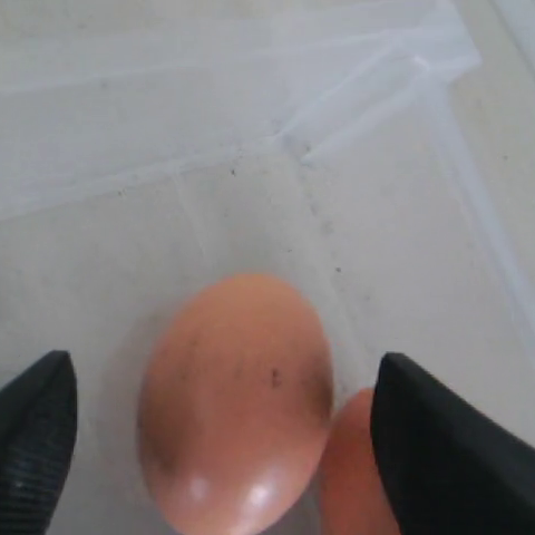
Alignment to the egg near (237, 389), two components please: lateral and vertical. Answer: In the wrist camera view, aligning the jaws with the egg near (237, 389) takes a move of 0.1 cm right and 0.6 cm up.
